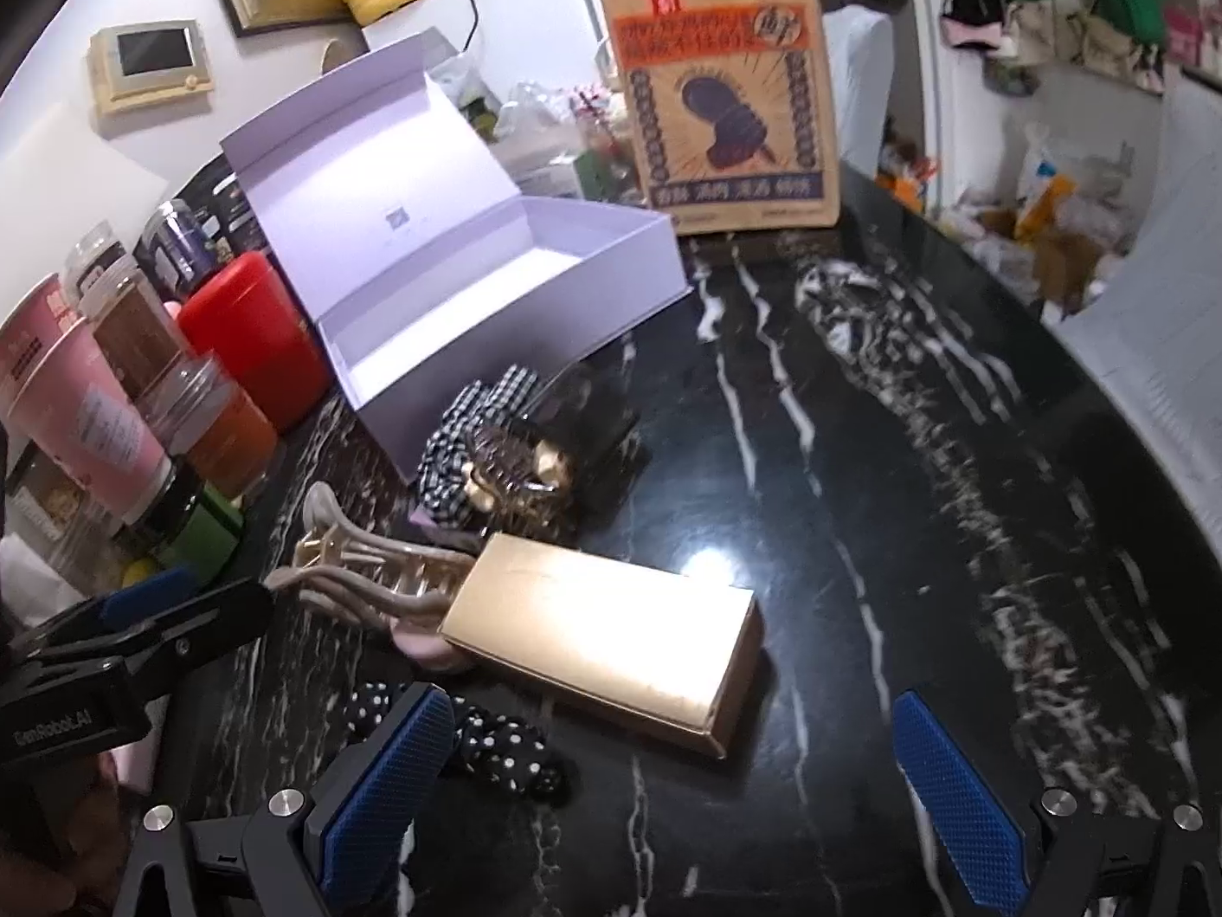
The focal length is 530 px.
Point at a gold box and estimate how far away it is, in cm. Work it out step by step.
Location: (607, 632)
Endpoints: (579, 703), (630, 564)
Apparent span = sqrt((630 - 579)^2 + (703 - 564)^2) = 148 px
Physical span ≈ 4.6 cm
Depth = focal length * physical span / apparent span = 530 * 4.6 / 148 = 16.5 cm
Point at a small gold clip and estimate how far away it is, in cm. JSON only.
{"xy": [520, 468], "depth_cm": 20.8}
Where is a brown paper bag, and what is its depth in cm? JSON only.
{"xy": [728, 87], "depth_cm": 28.6}
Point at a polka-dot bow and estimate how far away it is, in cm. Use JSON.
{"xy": [503, 749], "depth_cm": 15.9}
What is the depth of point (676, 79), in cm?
28.5
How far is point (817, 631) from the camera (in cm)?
18.1
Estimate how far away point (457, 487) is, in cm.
21.0
